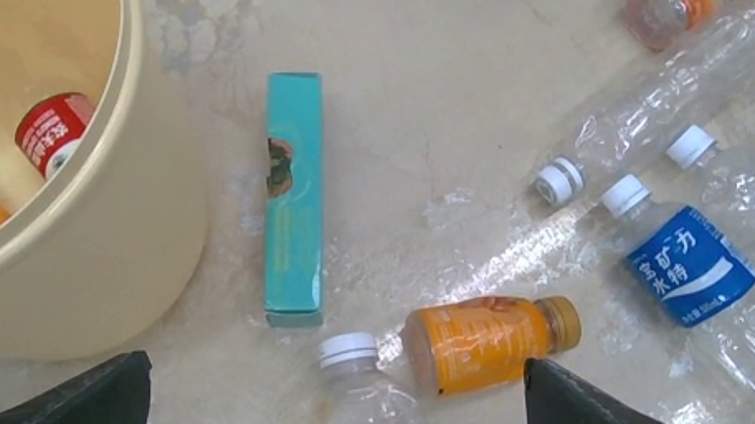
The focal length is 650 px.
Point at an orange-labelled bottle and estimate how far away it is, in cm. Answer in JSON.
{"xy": [466, 347], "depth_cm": 42.2}
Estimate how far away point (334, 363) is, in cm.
42.5
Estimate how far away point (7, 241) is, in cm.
25.0
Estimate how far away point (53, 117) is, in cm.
44.8
